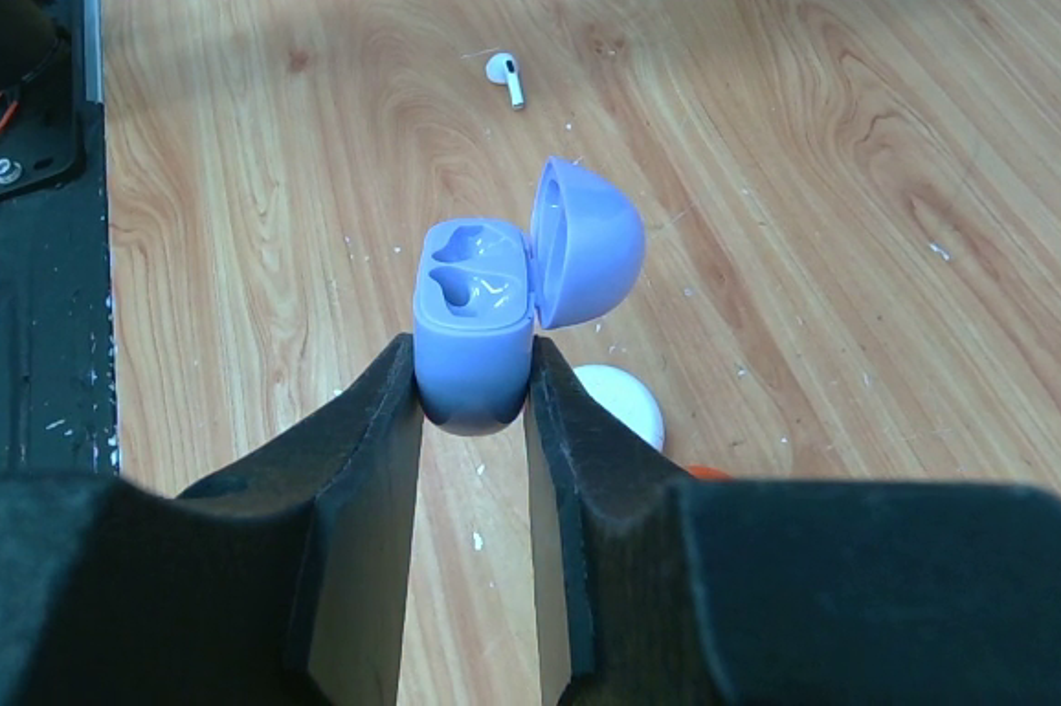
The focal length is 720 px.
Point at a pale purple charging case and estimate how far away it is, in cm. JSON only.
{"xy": [485, 283], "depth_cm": 12.6}
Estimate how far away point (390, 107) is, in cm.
37.3
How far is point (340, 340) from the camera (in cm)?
31.3
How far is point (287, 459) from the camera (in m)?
0.083
